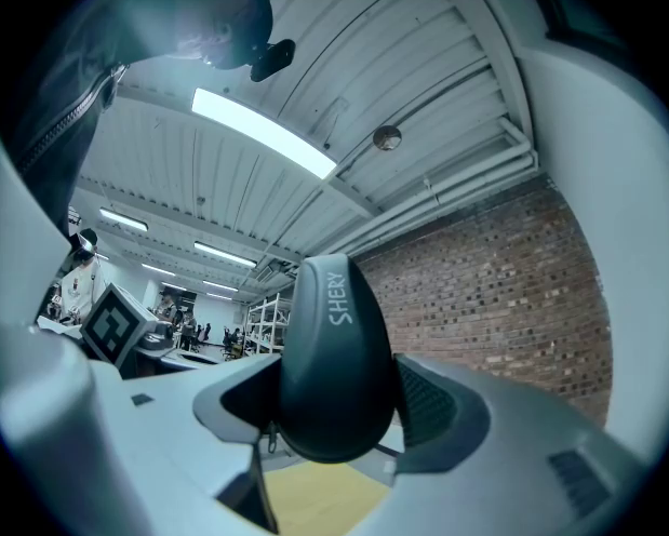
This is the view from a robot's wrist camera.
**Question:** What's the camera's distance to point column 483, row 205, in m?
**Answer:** I'd estimate 1.225 m.

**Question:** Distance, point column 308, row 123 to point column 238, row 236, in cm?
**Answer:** Around 219.5 cm.

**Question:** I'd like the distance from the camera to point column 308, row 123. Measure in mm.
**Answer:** Estimated at 1149 mm.

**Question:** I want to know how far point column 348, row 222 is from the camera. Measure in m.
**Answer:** Estimated at 2.370 m.

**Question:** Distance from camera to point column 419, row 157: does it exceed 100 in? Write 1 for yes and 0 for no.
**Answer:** 0

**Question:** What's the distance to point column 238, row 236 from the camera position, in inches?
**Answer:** I'd estimate 104.0 in.

